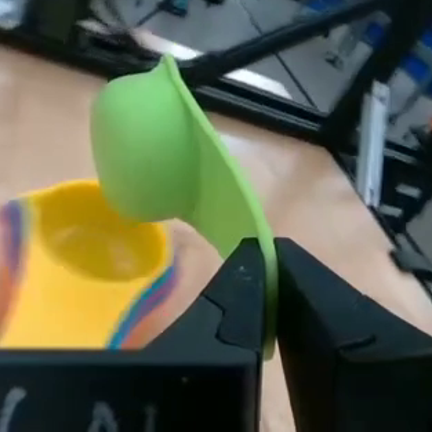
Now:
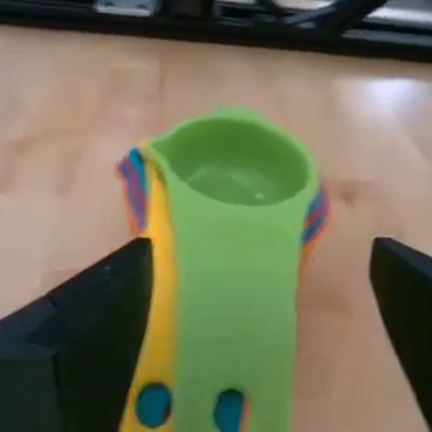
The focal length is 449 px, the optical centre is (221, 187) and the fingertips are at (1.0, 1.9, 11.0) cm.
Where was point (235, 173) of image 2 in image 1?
[103, 236]
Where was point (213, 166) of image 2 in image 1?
[82, 226]
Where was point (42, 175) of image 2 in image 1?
out of view
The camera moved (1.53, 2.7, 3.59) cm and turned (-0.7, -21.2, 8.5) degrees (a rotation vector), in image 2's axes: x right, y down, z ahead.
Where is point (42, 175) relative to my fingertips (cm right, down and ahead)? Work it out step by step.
In image 1: out of view, so can't triangulate
Depth ~ 25.8 cm
Right of the camera = (x - centre x) * depth / focal length = (42 - 221) * 25.8 / 449 = -10.3 cm
Down from the camera = (y - centre y) * depth / focal length = (175 - 187) * 25.8 / 449 = -0.7 cm
From the fingertips = (right, down, depth) - fingertips = (-10.3, -0.7, 25.8) - (1.0, 1.9, 11.0) = (-11.3, -2.6, 14.8) cm
Between the fingers? no
